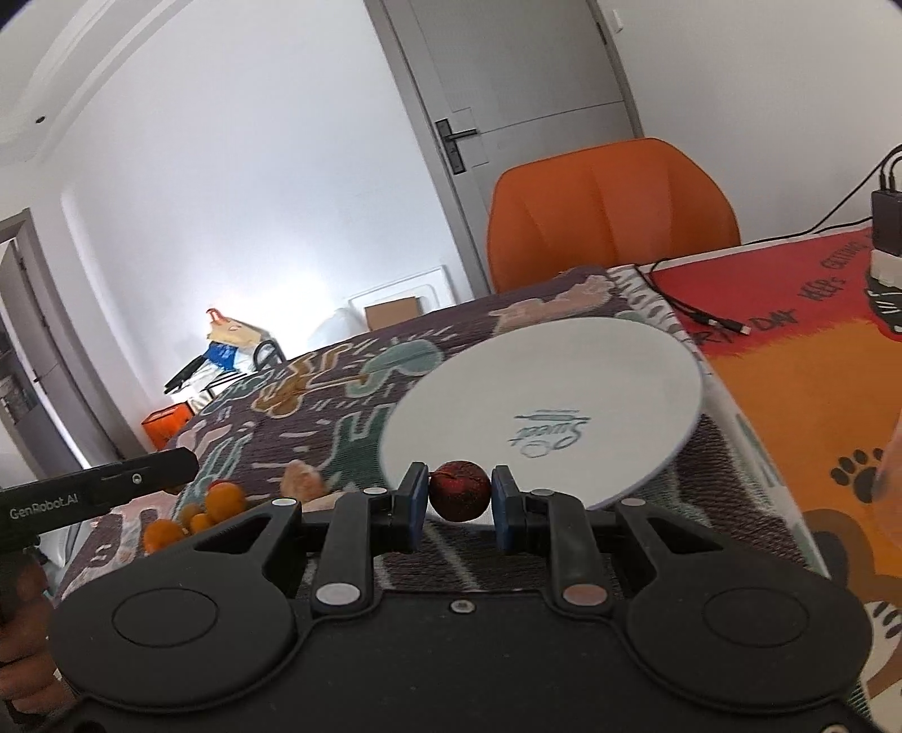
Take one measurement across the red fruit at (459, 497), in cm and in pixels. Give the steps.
Physical size ≈ 1.8 cm
Edges: (459, 460), (459, 521)
Size in pixels = 521 - 460 = 61 px
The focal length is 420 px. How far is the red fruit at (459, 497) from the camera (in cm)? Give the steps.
Distance from the camera = focal length × physical size / size in pixels = 420 × 1.8 / 61 = 12.4 cm
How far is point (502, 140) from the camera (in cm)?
145.8
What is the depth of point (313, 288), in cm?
181.3
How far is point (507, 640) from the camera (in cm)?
4.8
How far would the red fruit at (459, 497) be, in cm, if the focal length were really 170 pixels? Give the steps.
Distance from the camera = focal length × physical size / size in pixels = 170 × 1.8 / 61 = 5.0 cm
